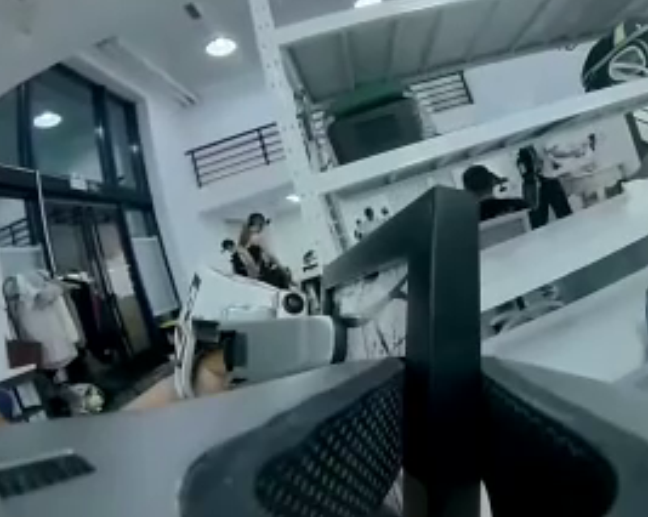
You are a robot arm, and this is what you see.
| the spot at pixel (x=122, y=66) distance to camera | 233 inches |
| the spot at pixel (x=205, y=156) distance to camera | 311 inches |
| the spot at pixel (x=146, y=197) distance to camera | 286 inches |
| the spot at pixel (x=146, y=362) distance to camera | 238 inches |
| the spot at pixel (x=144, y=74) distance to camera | 250 inches |
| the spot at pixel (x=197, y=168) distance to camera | 314 inches |
